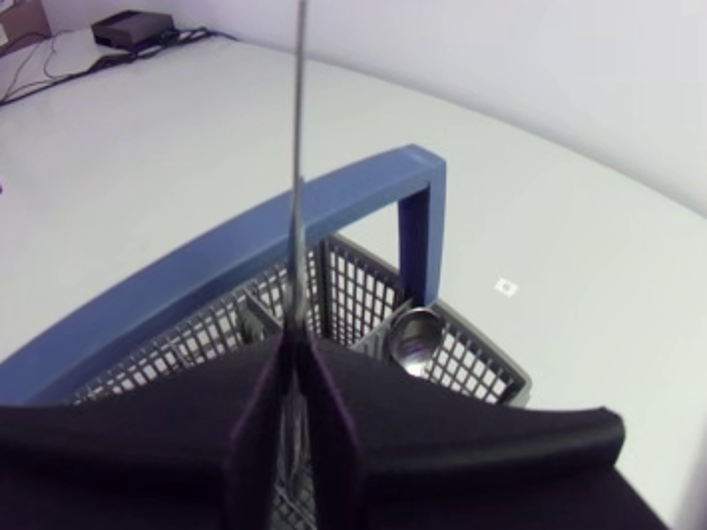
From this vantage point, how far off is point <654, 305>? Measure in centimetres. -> 35.9
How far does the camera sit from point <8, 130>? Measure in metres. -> 0.628
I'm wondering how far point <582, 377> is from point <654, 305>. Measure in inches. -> 4.8
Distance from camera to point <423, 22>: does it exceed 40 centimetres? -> yes
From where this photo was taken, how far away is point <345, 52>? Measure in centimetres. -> 69.1
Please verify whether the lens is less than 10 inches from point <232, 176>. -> no
